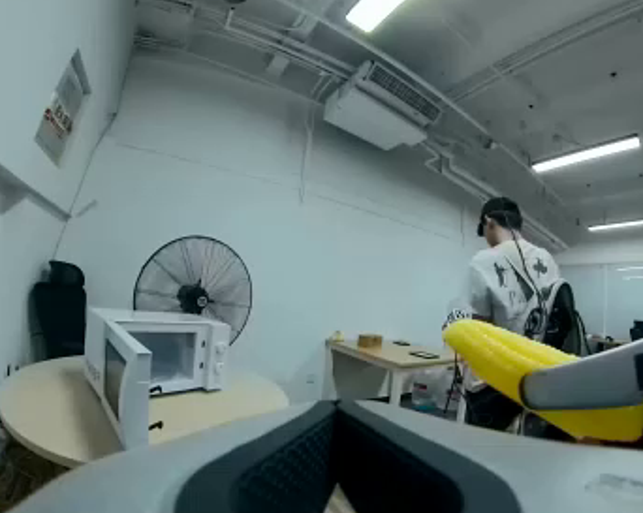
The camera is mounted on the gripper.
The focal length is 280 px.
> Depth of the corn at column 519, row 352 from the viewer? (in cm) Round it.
17
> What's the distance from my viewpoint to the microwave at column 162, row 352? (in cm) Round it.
103
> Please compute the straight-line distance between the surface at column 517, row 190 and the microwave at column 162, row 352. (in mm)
5320
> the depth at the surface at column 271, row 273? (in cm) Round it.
245
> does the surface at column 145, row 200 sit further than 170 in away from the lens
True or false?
false
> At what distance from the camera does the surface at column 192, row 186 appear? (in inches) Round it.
85
